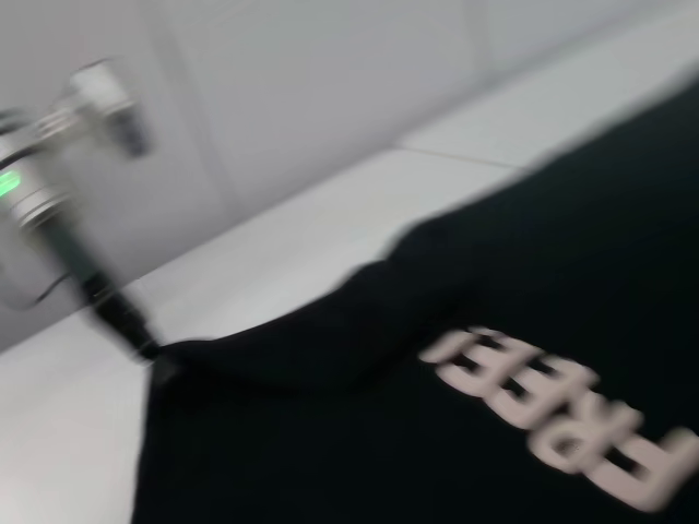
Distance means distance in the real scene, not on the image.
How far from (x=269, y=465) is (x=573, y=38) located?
0.86 meters

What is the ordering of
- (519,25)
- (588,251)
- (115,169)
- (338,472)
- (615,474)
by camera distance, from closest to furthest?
(615,474) → (338,472) → (588,251) → (115,169) → (519,25)

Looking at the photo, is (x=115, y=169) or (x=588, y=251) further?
(x=115, y=169)

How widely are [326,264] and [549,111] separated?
0.36 meters

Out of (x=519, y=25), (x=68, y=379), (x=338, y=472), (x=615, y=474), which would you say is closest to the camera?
(x=615, y=474)

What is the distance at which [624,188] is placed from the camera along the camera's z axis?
0.55 metres

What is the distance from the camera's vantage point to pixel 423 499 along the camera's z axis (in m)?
0.33

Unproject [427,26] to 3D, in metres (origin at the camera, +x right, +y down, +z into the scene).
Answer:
(0.097, -0.322, 0.905)

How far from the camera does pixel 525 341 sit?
41.4cm

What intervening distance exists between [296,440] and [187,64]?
1.767ft

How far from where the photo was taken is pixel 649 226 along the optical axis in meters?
0.49

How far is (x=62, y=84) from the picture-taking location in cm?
73.6

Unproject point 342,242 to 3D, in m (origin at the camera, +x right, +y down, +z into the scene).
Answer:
(-0.014, -0.020, 0.656)

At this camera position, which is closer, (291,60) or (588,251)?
(588,251)

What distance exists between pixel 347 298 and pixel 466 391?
0.545 ft

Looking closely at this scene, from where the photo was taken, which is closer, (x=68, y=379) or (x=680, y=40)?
(x=68, y=379)

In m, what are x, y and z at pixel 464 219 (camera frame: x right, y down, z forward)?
(0.098, -0.039, 0.598)

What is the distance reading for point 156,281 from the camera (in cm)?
73.6

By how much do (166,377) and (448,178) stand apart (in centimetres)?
36.7

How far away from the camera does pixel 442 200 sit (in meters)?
0.67

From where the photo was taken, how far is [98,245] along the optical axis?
2.642 feet

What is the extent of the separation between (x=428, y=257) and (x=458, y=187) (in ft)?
0.51

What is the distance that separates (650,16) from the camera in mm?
1032
